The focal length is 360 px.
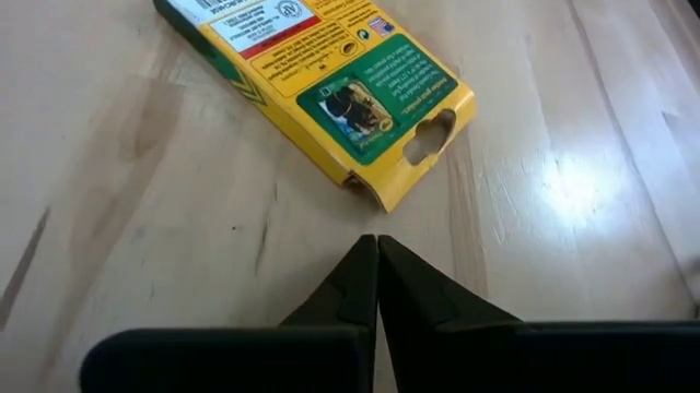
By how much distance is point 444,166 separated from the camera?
5.51 inches

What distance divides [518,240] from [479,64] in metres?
0.092

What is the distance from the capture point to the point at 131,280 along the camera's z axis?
0.303 ft

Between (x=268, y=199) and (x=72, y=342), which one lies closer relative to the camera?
(x=72, y=342)

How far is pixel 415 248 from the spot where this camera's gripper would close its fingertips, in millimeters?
16

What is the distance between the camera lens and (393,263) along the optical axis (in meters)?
0.083

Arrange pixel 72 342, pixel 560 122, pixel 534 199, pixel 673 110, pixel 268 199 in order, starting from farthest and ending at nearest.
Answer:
pixel 673 110
pixel 560 122
pixel 534 199
pixel 268 199
pixel 72 342

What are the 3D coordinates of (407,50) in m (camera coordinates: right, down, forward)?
(0.023, -0.057, 0.141)

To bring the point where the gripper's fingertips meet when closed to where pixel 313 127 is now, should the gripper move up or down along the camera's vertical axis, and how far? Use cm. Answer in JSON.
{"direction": "up", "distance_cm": 4.0}

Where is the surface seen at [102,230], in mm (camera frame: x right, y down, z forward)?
(-66, 10, 96)

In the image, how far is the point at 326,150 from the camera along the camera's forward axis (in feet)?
0.370

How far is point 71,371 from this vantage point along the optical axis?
0.081 m

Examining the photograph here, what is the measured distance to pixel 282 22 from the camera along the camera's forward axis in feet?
0.433

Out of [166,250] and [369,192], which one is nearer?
[166,250]

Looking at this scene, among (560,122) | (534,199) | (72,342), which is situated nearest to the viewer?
(72,342)

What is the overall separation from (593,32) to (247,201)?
0.800 ft

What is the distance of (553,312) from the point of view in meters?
0.124

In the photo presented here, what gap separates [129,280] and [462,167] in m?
0.119

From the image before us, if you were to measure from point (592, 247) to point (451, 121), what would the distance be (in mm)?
78

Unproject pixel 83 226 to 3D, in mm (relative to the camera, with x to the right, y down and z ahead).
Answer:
(-71, 9, 95)

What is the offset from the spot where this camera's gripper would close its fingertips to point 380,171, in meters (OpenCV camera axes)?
(0.000, -0.025, 0.005)

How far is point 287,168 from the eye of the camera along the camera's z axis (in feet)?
0.393

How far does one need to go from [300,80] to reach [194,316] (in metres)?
0.080

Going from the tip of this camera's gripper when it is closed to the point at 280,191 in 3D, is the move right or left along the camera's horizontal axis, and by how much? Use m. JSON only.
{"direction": "left", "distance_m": 0.032}

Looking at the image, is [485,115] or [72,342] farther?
[485,115]

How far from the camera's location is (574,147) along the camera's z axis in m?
0.168

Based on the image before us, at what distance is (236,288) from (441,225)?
2.83 inches
